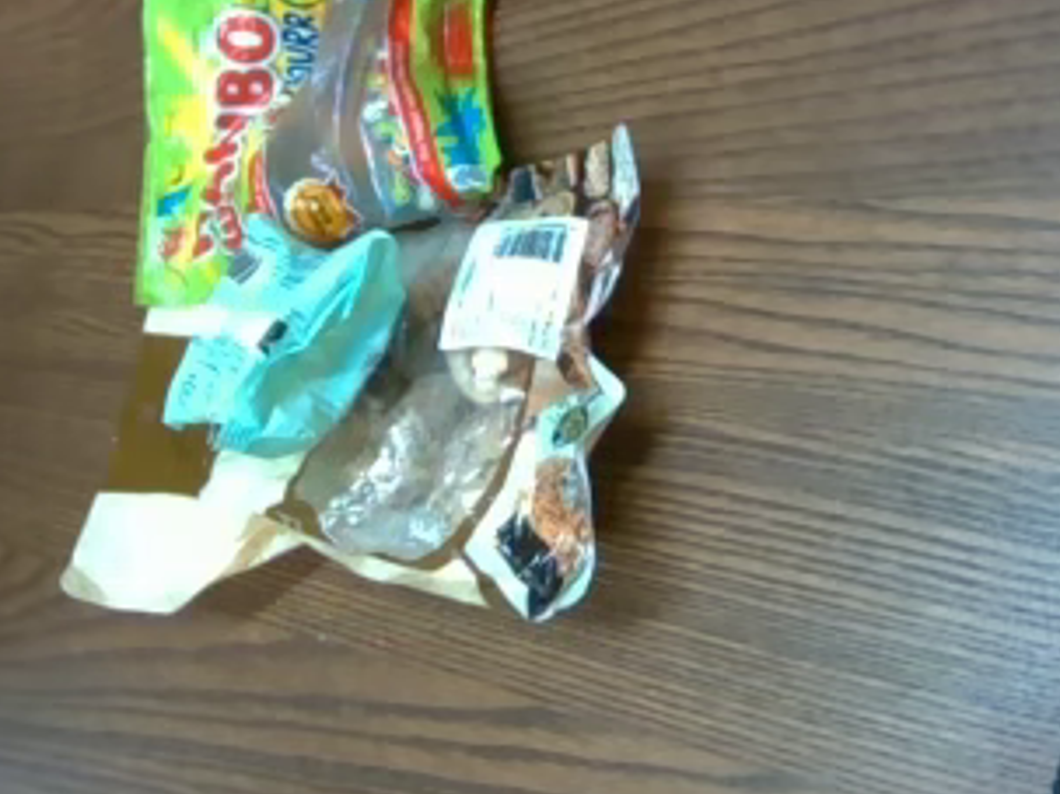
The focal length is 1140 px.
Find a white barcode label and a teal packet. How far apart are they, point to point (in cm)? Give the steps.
White barcode label: at (512, 281), depth ~ 35.0 cm
Teal packet: at (271, 376), depth ~ 30.1 cm
Gap across the image ~ 7.1 cm
Depth gap = 35.0 - 30.1 = 4.9 cm
Total distance = sqrt(gap across the image**2 + depth gap**2) = sqrt(7.1**2 + 4.9**2) = 8.6 cm
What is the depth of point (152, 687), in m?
0.446
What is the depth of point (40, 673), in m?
0.485
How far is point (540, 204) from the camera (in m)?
0.372
